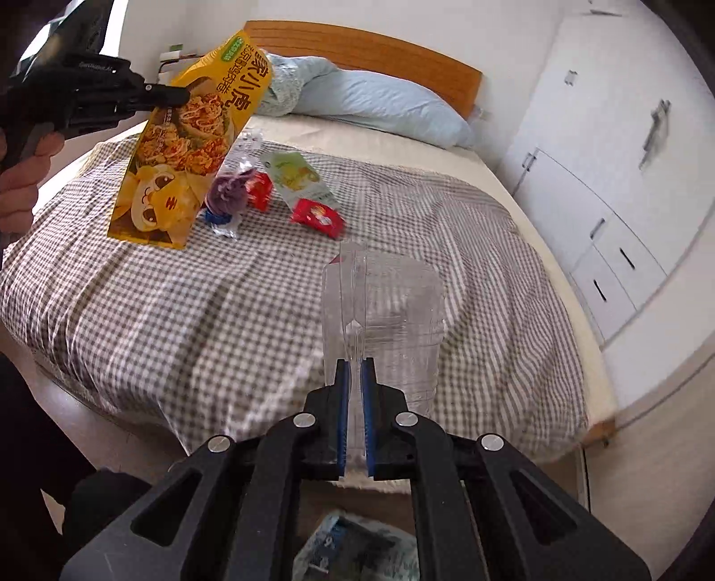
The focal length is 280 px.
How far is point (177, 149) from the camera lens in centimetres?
15.6

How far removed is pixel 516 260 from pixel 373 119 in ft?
3.111

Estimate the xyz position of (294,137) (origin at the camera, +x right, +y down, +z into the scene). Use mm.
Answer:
(-216, -562, 840)

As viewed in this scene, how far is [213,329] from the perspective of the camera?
301mm

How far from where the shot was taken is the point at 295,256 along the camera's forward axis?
17.04 inches

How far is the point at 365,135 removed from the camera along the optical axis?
103.9 cm

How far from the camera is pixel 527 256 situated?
61.4cm

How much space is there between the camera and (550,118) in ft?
3.903

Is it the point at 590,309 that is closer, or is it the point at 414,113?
the point at 590,309

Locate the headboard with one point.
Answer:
[367, 47]

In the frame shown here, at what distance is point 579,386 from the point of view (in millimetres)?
364

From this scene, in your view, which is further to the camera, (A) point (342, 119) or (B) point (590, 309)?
(A) point (342, 119)

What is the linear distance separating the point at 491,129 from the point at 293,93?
1.560 metres

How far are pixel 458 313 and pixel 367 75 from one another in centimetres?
134.9

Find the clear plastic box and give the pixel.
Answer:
(384,313)

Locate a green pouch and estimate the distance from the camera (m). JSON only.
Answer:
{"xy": [297, 174], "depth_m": 0.514}

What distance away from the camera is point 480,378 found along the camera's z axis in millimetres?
356

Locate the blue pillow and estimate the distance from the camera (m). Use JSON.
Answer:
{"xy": [384, 107], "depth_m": 1.060}

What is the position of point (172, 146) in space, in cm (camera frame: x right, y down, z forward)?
(-14.0, -11.5, 15.2)

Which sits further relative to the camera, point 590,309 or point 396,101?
point 396,101

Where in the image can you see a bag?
(358, 550)

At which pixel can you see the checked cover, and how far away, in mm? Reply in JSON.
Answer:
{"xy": [179, 322], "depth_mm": 282}

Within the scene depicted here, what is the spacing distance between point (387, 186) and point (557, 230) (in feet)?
3.677
